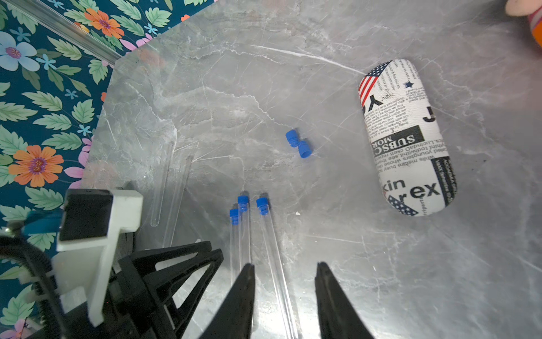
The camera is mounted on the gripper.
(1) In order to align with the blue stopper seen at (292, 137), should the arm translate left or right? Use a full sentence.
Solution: In this image, the blue stopper seen at (292, 137) sits on the gripper's right.
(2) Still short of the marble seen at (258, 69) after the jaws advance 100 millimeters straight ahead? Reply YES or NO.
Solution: YES.
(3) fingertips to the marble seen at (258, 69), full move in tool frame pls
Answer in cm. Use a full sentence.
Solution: In the gripper's own frame, the offset from the fingertips to the marble seen at (258, 69) is 4.0 centimeters left, 7.9 centimeters up and 31.5 centimeters forward.
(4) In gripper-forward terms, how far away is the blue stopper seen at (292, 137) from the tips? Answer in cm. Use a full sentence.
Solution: In the gripper's forward direction, the gap from the tips to the blue stopper seen at (292, 137) measures 19.0 centimeters.
